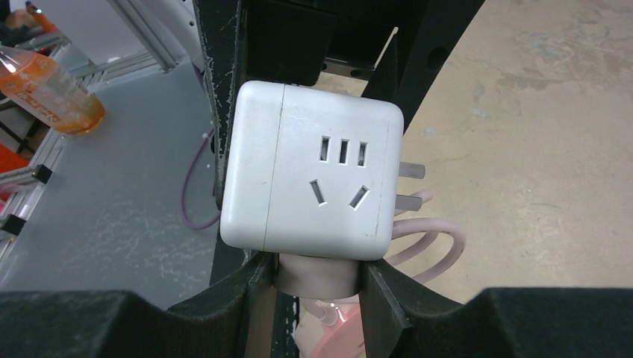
The plug seen at (x=308, y=206) measures 0.056 meters across.
The distance between the lens and the plug seen at (x=308, y=206) is 0.104 meters.
